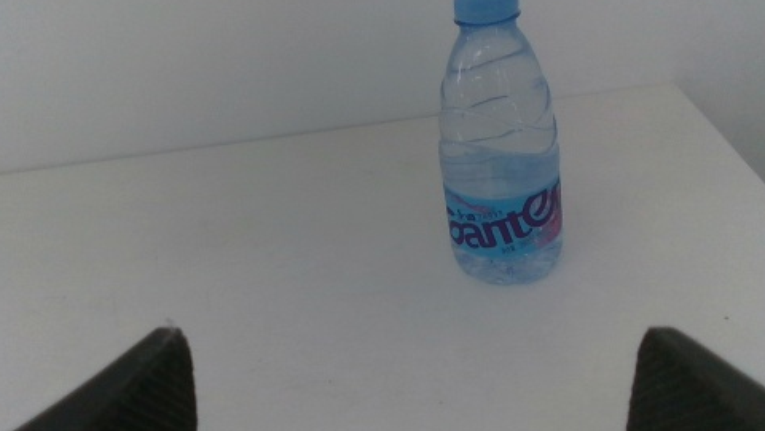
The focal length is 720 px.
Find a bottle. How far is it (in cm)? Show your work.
Location: (496, 118)
Edge pixels: (441, 137), (555, 126)
Size in pixels = sqrt((555 - 441)**2 + (137 - 126)**2) = 115 px
Physical size ~ 6.0 cm
Depth = focal length * physical size / size in pixels = 720 * 6.0 / 115 = 37.6 cm
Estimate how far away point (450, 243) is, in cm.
46.0
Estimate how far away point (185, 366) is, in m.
0.114
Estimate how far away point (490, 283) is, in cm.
41.5
